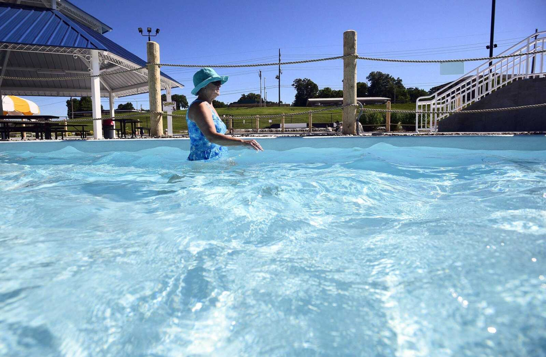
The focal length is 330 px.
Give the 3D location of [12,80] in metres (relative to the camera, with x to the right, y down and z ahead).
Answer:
(-12.17, -4.55, 15.39)

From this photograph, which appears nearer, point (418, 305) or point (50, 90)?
point (418, 305)

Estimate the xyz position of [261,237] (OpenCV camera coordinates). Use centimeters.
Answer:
(-6, 30, 168)

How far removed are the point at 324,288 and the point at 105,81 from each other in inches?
719

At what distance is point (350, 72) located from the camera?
592 cm

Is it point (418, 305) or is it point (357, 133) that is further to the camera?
point (357, 133)

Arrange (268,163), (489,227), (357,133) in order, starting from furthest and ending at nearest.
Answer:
1. (357,133)
2. (268,163)
3. (489,227)

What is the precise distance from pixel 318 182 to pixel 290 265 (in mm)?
1638

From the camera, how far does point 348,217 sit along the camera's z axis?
78.8 inches

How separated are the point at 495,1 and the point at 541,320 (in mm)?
23295

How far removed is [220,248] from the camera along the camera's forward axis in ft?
5.01

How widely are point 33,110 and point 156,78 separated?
2867cm

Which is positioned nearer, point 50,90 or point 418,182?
point 418,182

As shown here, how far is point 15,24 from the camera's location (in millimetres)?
10258

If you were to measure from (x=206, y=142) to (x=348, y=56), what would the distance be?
3.77 metres

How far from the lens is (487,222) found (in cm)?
163

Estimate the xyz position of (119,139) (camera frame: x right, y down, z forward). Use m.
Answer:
(-2.89, -0.73, 6.22)

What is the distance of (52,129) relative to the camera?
13273 millimetres

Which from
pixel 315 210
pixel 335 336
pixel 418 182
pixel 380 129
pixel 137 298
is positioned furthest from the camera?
pixel 380 129

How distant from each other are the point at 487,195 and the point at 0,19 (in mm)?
14046

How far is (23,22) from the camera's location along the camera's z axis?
10539 mm

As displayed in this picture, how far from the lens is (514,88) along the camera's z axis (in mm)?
9391

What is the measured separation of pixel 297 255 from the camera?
1437mm
